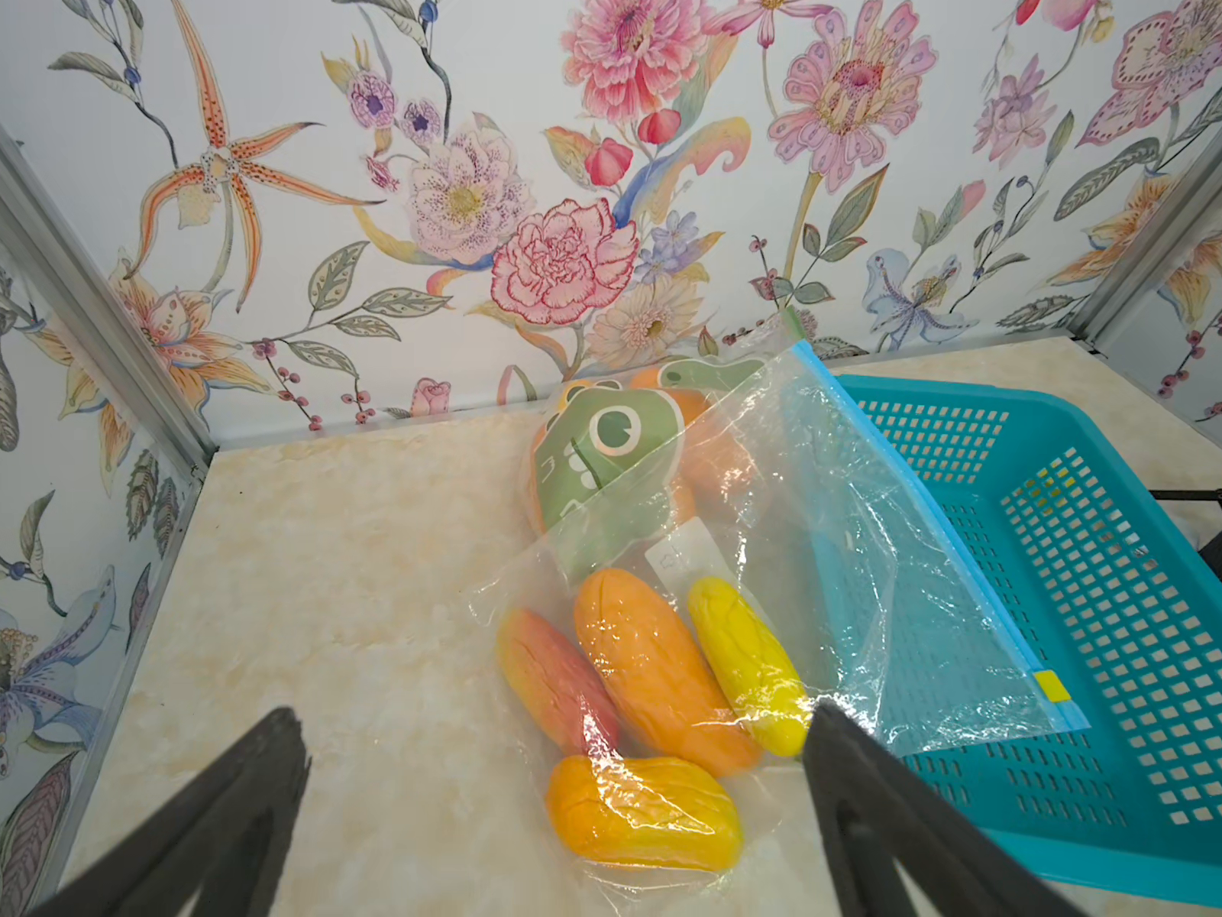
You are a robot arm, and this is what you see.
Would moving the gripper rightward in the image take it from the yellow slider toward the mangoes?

no

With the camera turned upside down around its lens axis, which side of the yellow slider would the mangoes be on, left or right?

right

